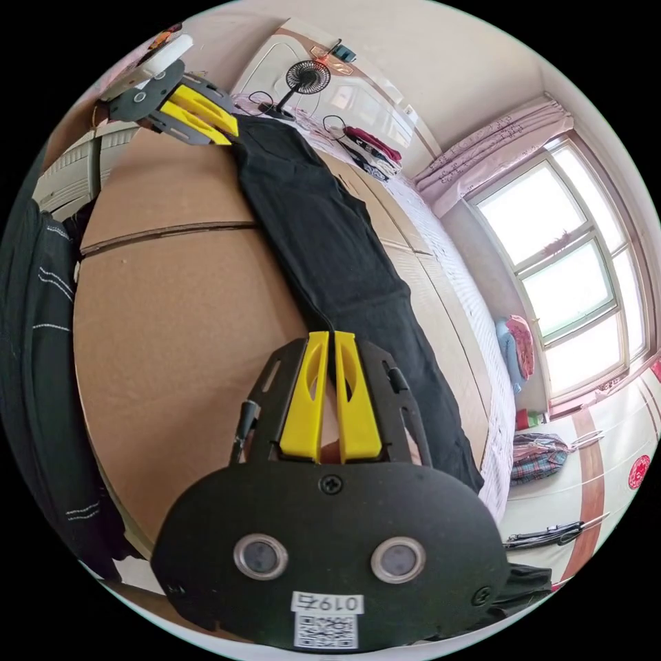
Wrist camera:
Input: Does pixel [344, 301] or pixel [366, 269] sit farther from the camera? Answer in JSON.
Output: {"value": "pixel [366, 269]"}
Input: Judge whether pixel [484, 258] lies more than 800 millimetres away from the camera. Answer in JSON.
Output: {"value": true}
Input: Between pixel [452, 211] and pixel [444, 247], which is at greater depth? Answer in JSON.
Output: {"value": "pixel [452, 211]"}
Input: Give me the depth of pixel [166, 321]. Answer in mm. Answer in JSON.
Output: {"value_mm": 152}
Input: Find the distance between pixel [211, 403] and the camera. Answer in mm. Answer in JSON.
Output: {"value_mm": 154}
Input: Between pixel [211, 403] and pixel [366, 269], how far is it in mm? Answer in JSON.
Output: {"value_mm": 349}
